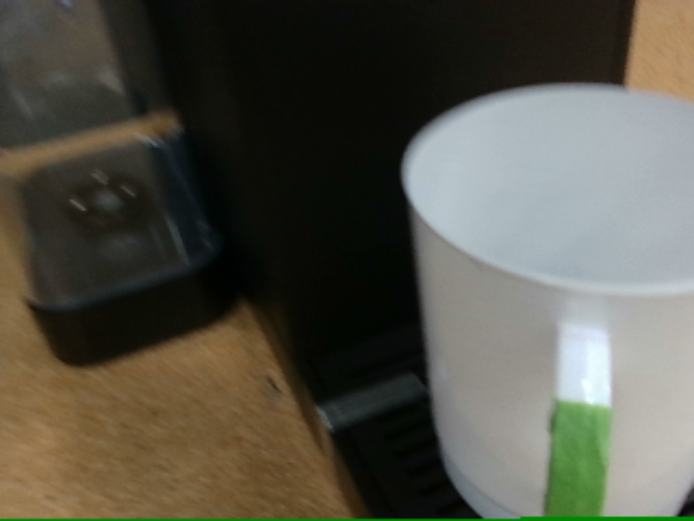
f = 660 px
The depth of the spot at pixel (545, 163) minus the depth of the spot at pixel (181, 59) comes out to -3.2 cm.
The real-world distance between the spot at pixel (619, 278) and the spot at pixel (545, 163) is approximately 3.5 cm.
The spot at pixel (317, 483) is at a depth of 21.2 cm.
